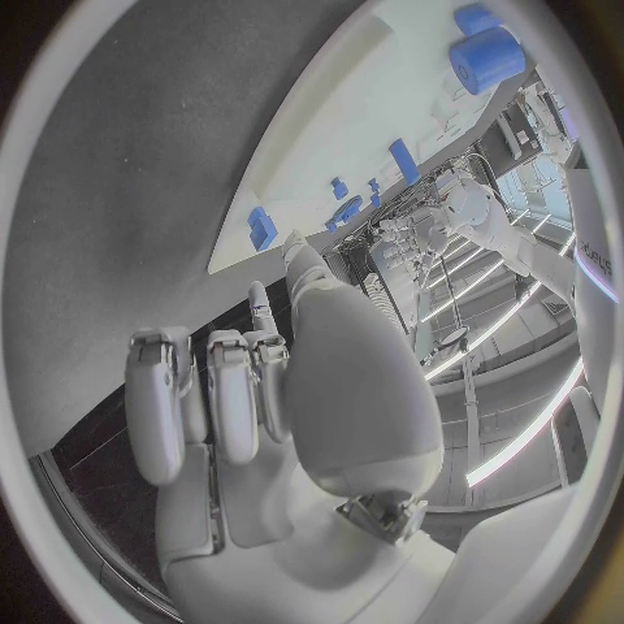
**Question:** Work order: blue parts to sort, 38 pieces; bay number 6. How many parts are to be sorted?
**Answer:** 38 pieces

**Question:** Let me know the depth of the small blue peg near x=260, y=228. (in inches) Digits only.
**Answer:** 5

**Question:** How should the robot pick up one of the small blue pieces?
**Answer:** Pinch it gently by its sides between the thumb and a finger, taking care not to knock the other pieces nearby.

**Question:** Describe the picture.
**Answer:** A fisheye view from a robot's wrist shows its pale jointed hand near a light tabletop with several blue objects, with another robotic arm and bright strip lights in the background.

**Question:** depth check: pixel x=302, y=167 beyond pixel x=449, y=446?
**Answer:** No

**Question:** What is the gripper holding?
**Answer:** The robot hand doesn't appear to be holding anything.

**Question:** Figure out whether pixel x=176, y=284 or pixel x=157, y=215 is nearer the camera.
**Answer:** pixel x=157, y=215

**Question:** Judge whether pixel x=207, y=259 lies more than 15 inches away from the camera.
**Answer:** No

